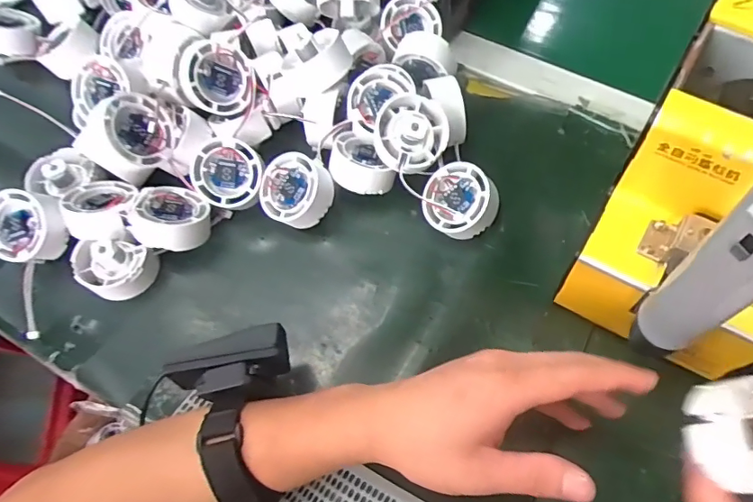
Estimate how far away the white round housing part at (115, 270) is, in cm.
38.5
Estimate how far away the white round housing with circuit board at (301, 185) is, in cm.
40.5
